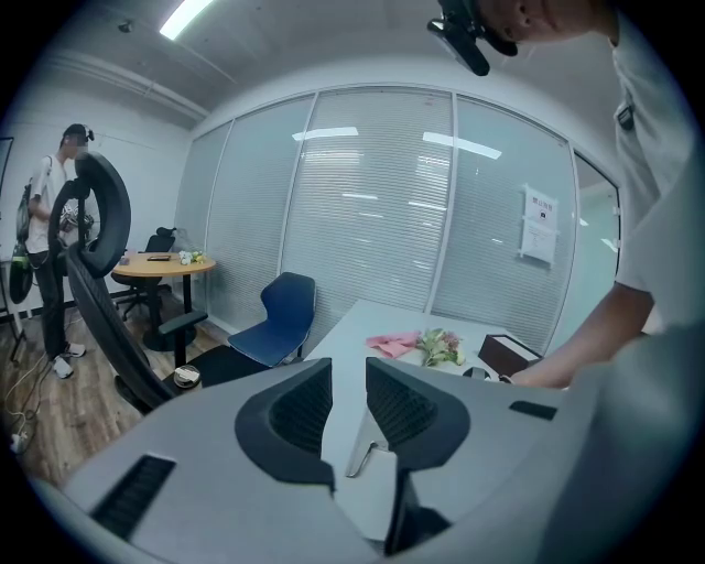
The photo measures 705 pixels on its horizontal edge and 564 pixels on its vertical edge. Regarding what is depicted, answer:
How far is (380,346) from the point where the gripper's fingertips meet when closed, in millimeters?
442

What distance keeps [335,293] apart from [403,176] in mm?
885

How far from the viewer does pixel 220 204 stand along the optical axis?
1333mm

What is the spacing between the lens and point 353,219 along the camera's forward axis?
1036mm

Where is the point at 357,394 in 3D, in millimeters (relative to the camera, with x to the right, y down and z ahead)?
(11, 254, 322)

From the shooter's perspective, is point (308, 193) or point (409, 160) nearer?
point (409, 160)

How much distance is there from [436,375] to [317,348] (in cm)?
45.5

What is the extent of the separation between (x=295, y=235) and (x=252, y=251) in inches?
18.20

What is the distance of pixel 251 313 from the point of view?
1.39m

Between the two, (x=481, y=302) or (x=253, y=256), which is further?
(x=253, y=256)

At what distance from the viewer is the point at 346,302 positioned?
1117mm

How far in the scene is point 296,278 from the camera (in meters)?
1.16

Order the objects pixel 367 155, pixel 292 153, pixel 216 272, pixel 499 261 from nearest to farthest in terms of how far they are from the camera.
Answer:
pixel 499 261 < pixel 367 155 < pixel 292 153 < pixel 216 272

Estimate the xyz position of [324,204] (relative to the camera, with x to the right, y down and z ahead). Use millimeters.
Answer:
(-192, -513, 1071)

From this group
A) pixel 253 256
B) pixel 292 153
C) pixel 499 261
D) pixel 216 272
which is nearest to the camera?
pixel 499 261

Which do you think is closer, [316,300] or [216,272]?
[316,300]

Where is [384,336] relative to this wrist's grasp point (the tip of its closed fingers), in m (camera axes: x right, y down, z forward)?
(0.104, 0.145, 0.443)

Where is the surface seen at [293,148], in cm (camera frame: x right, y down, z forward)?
(-46.5, -103.8, 107.3)

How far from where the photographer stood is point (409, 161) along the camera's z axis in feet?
2.95

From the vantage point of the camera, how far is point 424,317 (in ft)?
2.97

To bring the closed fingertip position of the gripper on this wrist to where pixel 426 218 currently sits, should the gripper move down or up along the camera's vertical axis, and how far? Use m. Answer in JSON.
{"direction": "up", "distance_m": 0.420}

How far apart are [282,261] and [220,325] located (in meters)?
1.20

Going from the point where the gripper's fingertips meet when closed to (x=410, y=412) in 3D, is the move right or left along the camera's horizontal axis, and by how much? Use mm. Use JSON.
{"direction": "right", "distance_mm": 18}

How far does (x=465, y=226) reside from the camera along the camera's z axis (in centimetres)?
88.1

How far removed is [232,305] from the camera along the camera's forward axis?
1454 millimetres

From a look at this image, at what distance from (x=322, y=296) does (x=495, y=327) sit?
1.18m

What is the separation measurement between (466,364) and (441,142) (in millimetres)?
1252
